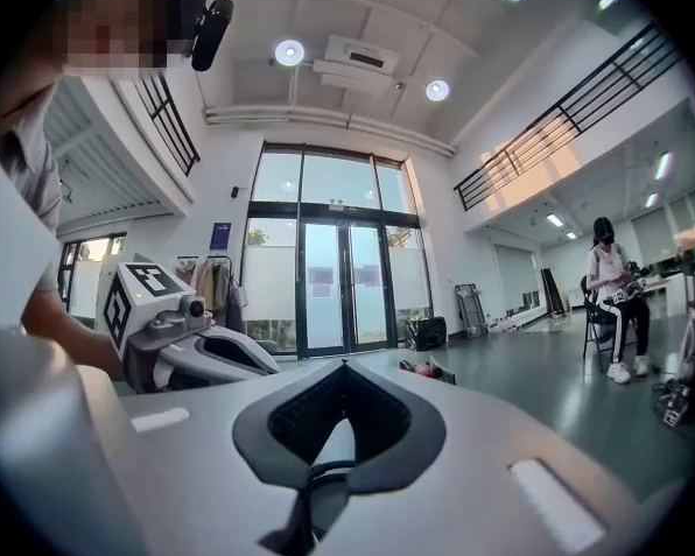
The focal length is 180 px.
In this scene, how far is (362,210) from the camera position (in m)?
3.353

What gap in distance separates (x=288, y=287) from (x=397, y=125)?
4.656 m

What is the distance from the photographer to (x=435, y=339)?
2.746 metres

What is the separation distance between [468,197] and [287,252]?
4283 millimetres

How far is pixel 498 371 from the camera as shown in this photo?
129.6 cm

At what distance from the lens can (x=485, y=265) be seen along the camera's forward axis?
11.987 feet

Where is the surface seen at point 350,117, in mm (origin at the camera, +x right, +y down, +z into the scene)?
(66, -3419, 2972)

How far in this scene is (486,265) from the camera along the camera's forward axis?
3670mm

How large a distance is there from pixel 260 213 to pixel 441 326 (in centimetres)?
377.8

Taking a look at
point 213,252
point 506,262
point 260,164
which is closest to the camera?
point 213,252

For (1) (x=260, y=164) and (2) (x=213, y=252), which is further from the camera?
(1) (x=260, y=164)

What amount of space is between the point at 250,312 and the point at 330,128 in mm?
4049

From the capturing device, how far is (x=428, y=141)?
11.638 feet

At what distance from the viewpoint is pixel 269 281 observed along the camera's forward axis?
2.782 meters

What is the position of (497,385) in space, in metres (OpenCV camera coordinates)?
(1.224, 0.882, 1.060)

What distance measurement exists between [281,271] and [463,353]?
304.1 centimetres

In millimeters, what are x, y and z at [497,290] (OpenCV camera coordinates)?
(3735, 331, 3638)

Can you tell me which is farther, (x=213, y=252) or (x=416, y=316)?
(x=416, y=316)

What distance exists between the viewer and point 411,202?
3.797 m

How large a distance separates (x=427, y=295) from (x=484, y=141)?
382.8 centimetres

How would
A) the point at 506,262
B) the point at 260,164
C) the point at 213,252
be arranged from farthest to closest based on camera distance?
the point at 506,262 → the point at 260,164 → the point at 213,252

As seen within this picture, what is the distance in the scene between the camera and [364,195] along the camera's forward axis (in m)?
3.533

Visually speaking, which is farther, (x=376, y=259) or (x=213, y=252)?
(x=376, y=259)
